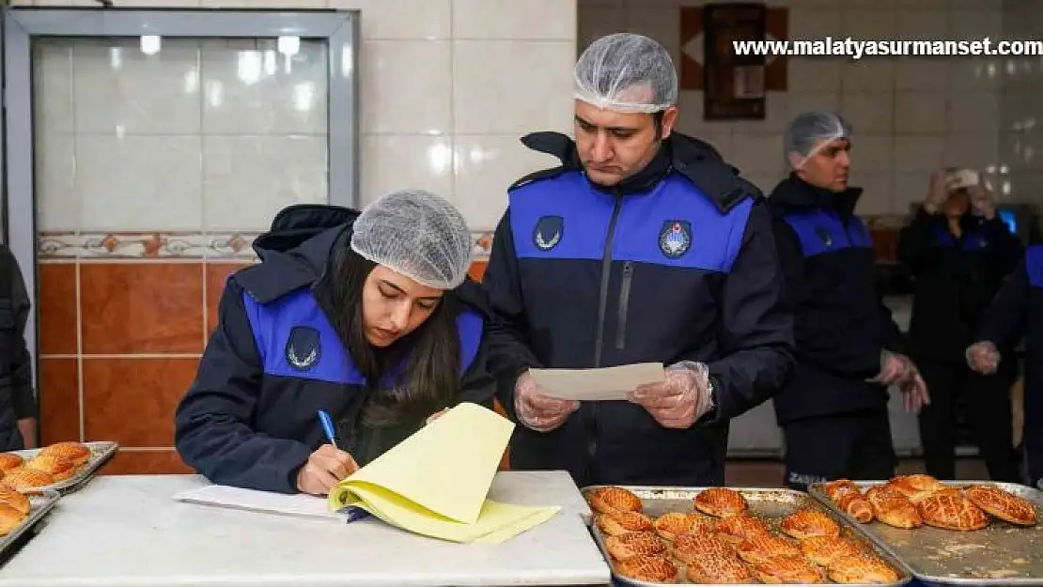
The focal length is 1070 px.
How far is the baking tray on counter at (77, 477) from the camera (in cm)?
202.7
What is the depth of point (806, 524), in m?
1.86
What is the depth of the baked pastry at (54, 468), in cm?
194.8
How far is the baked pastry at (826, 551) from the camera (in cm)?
172.2
